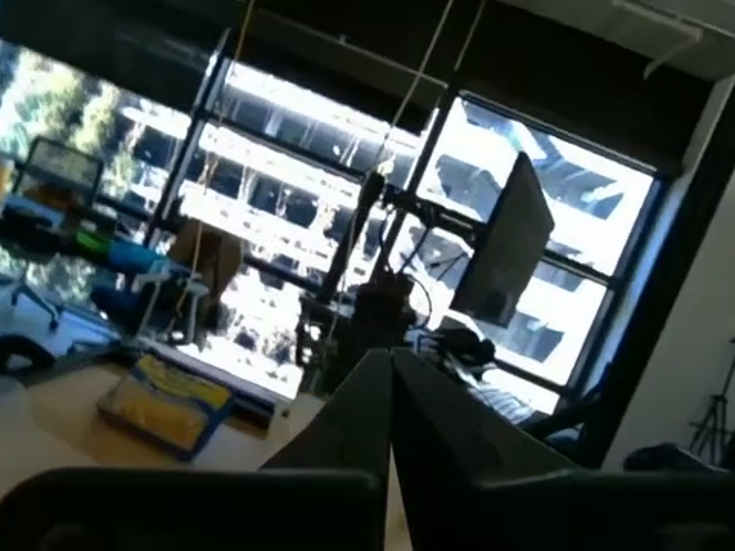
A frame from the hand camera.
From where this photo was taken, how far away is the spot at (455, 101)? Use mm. Somewhere near 3132mm.
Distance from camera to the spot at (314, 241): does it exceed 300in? no
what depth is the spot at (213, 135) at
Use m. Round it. It's roughly 3.17m from the lens.
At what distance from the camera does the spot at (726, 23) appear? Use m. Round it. Roughly 2.57m.
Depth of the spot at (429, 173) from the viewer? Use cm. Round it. It's about 318cm away.
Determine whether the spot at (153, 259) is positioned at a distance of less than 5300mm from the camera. yes
